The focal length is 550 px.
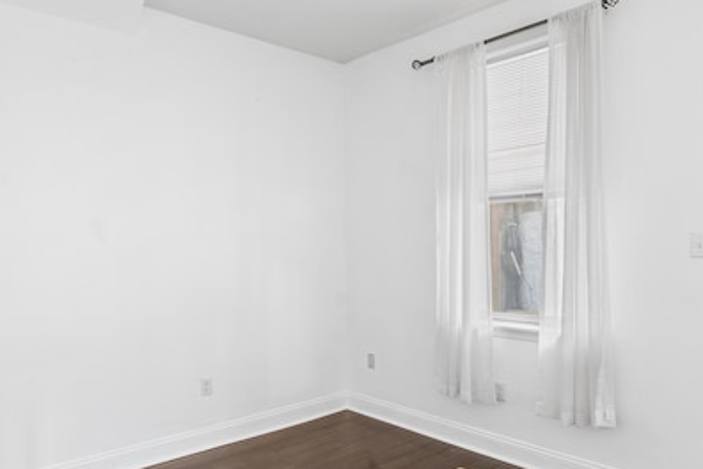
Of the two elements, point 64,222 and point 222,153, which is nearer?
point 64,222

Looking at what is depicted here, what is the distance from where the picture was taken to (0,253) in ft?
9.82

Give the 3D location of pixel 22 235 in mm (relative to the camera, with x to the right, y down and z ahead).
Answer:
(-1802, 3, 3064)

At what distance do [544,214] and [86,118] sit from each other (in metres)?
2.74

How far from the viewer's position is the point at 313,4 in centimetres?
352

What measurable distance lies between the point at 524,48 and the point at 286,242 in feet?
7.10

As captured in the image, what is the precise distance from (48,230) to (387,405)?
2658mm

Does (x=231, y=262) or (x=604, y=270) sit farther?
(x=231, y=262)

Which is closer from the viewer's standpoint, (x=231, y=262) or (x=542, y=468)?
(x=542, y=468)

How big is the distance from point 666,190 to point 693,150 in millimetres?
228

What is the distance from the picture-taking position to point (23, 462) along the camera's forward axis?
306 centimetres

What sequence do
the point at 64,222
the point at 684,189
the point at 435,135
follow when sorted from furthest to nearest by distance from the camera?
the point at 435,135
the point at 64,222
the point at 684,189

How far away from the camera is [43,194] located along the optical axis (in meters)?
3.14

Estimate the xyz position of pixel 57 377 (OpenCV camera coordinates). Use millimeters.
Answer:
(-1665, 810, 3183)

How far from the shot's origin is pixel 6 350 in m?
3.01

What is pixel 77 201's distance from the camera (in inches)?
128

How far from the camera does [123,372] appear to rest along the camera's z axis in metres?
3.44

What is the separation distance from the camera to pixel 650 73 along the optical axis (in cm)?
281

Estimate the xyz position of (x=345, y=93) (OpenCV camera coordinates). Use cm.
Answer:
(-5, -119, 465)

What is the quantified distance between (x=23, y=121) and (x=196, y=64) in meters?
1.15

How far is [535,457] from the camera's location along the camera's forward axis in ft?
10.9

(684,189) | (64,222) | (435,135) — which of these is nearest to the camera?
(684,189)

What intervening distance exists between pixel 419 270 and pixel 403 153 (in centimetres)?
89
